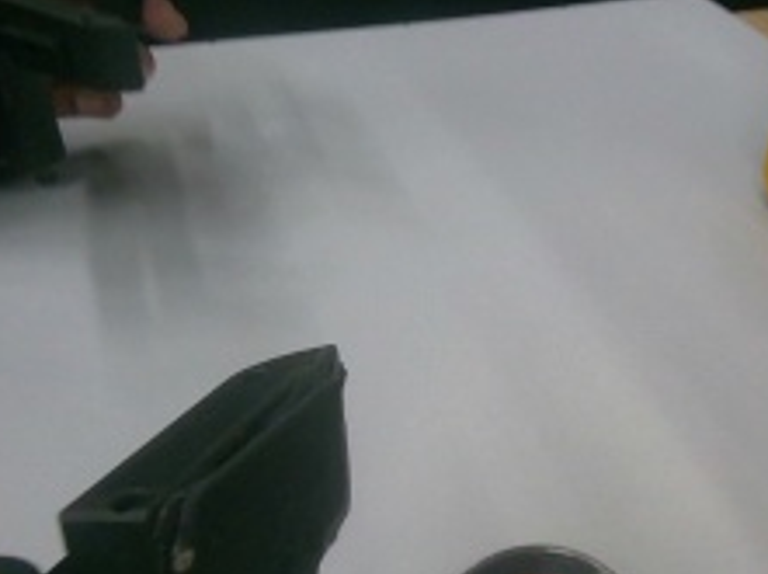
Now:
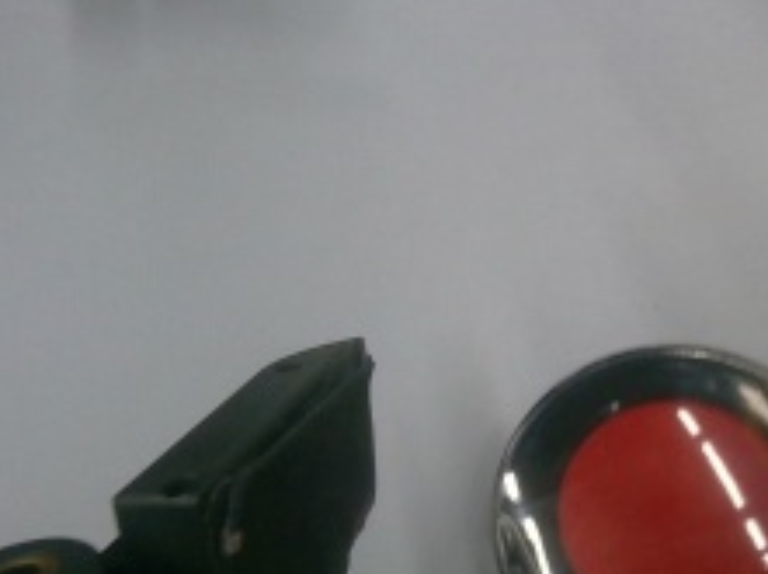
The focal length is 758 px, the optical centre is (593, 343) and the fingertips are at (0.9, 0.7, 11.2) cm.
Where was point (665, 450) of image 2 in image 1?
out of view
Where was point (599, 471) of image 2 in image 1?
out of view
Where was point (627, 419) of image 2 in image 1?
out of view
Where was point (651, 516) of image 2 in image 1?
out of view
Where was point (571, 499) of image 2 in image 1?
out of view
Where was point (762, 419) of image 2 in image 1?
out of view
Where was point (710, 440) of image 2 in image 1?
out of view
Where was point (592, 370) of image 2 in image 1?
[486, 562]
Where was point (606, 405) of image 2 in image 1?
out of view
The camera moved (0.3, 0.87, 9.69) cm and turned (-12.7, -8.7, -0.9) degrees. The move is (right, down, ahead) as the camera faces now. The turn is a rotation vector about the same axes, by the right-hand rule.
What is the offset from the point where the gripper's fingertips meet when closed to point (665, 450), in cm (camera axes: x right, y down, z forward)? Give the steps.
In image 1: out of view, so can't triangulate
Estimated depth ≈ 12.9 cm
Right of the camera = (x − centre x) × depth / focal length = (665 − 593) × 12.9 / 758 = 1.2 cm
Down from the camera = (y − centre y) × depth / focal length = (450 − 343) × 12.9 / 758 = 1.8 cm
From the fingertips = (right, down, depth) − fingertips = (1.2, 1.8, 12.9) − (0.9, 0.7, 11.2) = (0.3, 1.1, 1.7) cm
Would the fingertips close on that exact spot? maybe
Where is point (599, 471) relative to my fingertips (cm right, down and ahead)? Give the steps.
In image 1: out of view, so can't triangulate
Estimated depth ≈ 12.7 cm
Right of the camera = (x − centre x) × depth / focal length = (599 − 593) × 12.7 / 758 = 0.1 cm
Down from the camera = (y − centre y) × depth / focal length = (471 − 343) × 12.7 / 758 = 2.1 cm
From the fingertips = (right, down, depth) − fingertips = (0.1, 2.1, 12.7) − (0.9, 0.7, 11.2) = (-0.8, 1.4, 1.5) cm
Would the fingertips close on that exact spot? no
